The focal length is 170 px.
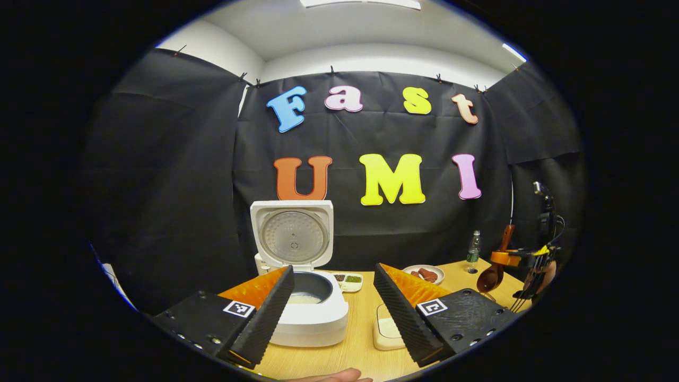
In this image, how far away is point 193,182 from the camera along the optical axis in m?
0.567

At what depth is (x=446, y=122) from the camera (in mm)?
725

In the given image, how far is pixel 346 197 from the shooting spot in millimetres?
791

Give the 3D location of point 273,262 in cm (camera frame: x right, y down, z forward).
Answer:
(-19.1, 23.1, 43.9)

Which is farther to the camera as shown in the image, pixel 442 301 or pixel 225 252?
pixel 225 252

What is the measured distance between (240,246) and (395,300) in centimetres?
91.6

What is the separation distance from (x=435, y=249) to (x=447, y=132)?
71.3 centimetres

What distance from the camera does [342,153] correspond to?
0.809 metres

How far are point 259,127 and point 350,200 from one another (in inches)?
27.55

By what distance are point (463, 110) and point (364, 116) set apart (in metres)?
0.670

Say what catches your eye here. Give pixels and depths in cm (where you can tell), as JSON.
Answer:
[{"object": "plate", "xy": [438, 271], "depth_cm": 54.3}, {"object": "desk", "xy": [360, 339]}, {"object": "inner pot", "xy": [307, 289], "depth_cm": 42.8}]

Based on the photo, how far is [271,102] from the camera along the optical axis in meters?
0.839

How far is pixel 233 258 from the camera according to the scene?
70.8cm

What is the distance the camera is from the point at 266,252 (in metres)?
0.429

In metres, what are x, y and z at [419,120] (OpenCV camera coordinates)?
(0.438, -0.448, 0.761)

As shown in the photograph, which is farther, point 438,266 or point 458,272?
point 438,266

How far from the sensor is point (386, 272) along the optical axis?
0.120 metres

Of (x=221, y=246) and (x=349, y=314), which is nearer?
(x=349, y=314)
